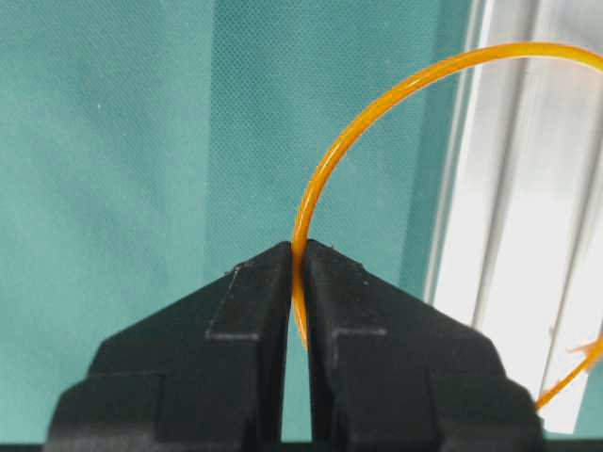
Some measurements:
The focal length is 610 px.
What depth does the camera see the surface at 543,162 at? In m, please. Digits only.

0.206

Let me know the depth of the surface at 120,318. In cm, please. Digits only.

26.9

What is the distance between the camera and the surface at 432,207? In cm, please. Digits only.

24.0

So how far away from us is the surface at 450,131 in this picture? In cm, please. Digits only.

22.7

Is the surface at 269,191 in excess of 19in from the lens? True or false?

False

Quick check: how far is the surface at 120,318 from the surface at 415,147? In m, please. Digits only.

0.146

